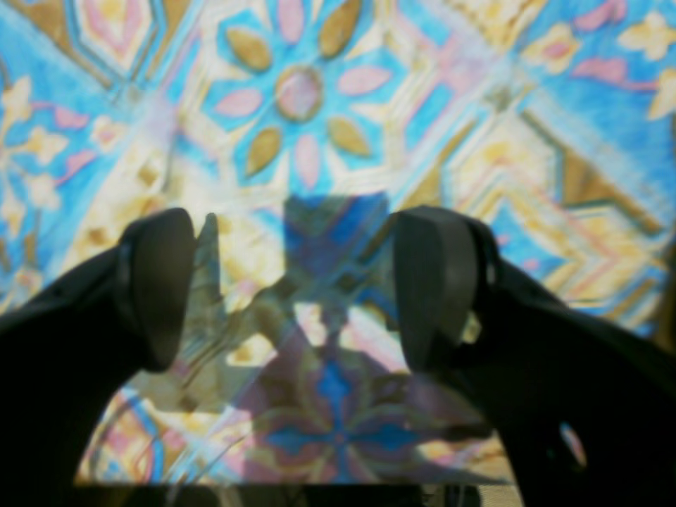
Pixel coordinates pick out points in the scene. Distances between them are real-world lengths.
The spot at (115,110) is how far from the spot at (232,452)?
Roughly 143 mm.
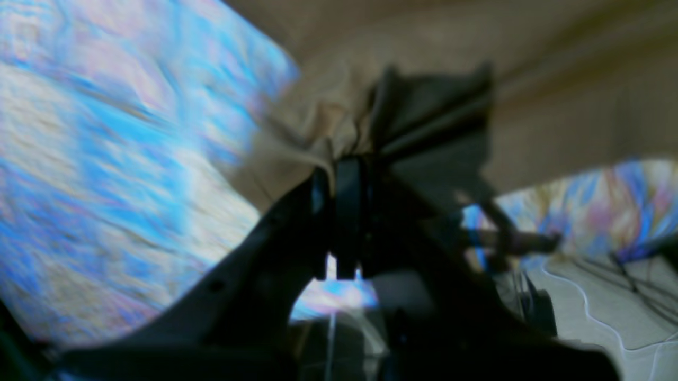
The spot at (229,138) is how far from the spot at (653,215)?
Roughly 237 mm.
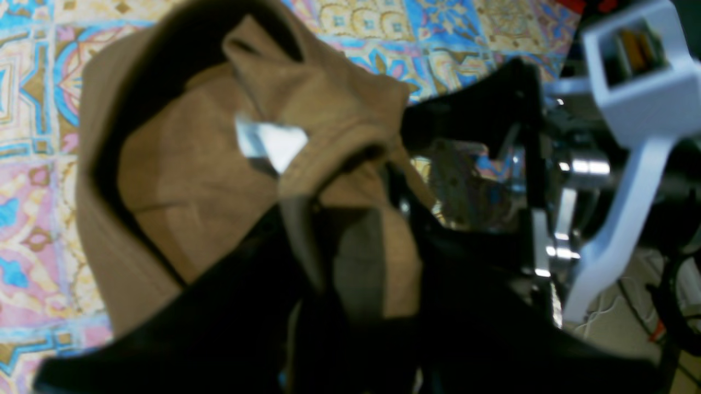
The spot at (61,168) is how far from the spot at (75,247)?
Roughly 45 mm.
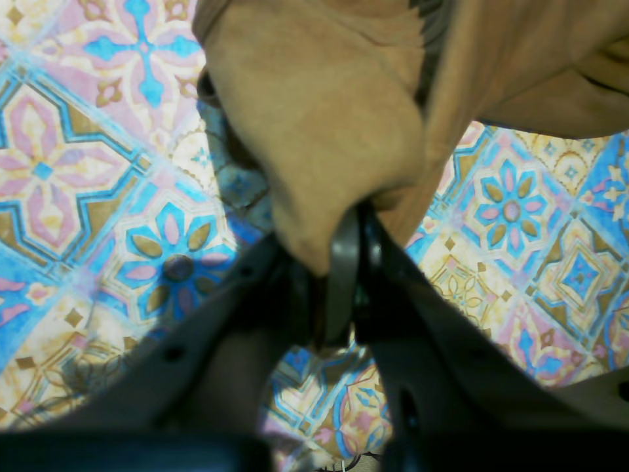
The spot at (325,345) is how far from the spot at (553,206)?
Roughly 266 mm.
